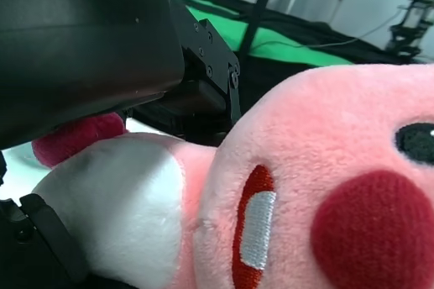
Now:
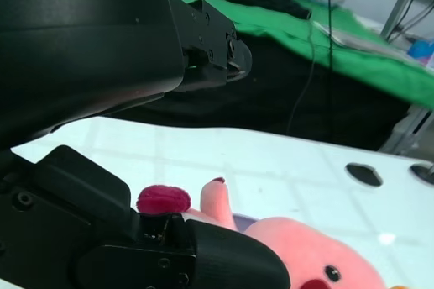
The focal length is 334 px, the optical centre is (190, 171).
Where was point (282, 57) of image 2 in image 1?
hidden
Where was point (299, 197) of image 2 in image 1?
hidden
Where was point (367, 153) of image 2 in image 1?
out of view
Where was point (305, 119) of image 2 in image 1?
hidden
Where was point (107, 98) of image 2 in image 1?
on the gripper
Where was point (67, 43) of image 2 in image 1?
on the gripper
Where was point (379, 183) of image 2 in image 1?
out of view
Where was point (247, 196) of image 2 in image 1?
hidden
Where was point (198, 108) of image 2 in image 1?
hidden
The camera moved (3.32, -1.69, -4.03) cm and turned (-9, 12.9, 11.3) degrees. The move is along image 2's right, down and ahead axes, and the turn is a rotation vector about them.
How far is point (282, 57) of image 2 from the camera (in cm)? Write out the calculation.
Match in image 1: hidden, so can't triangulate
Depth by eye: about 74.7 cm
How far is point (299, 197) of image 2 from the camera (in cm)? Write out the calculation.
Match in image 1: hidden, so can't triangulate
Depth by eye: about 43.4 cm
